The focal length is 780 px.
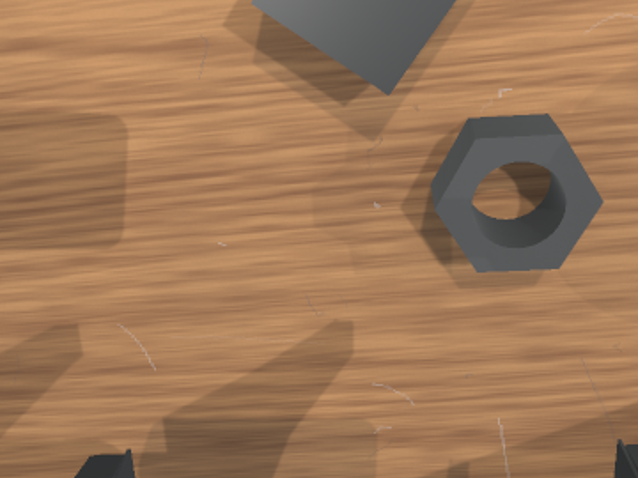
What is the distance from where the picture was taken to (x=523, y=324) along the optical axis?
243 mm

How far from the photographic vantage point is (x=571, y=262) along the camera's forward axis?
0.763 ft

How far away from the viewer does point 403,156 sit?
22.3cm

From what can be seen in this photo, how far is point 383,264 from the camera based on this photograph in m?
0.238

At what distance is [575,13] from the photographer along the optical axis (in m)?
0.203

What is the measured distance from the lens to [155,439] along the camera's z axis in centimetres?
27.2

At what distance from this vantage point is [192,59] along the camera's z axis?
0.710 ft

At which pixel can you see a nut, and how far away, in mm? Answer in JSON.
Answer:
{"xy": [529, 231], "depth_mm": 217}

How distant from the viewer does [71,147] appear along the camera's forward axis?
9.06 inches
